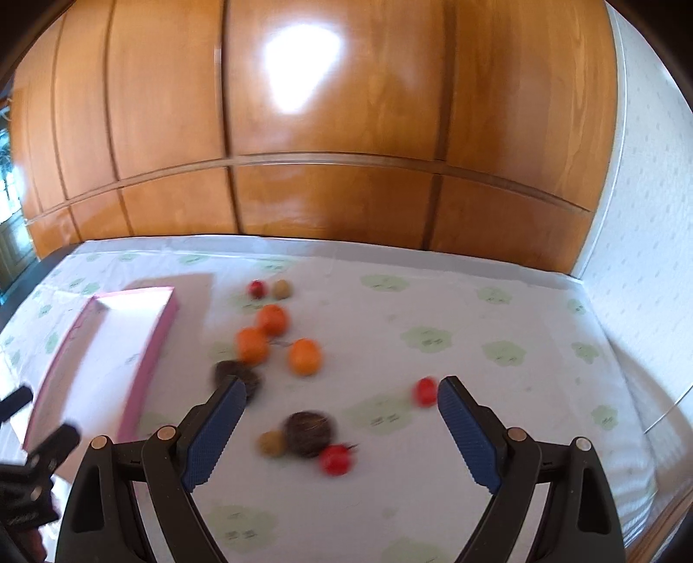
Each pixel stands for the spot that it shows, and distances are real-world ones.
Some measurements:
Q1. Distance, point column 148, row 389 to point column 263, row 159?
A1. 42.1 cm.

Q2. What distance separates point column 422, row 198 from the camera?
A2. 43.4 cm.

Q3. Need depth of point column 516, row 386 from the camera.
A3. 28.0 cm.

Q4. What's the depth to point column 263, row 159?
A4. 42.8 cm.

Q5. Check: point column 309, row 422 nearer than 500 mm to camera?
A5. Yes.

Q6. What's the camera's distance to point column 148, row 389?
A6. 24.4 cm.

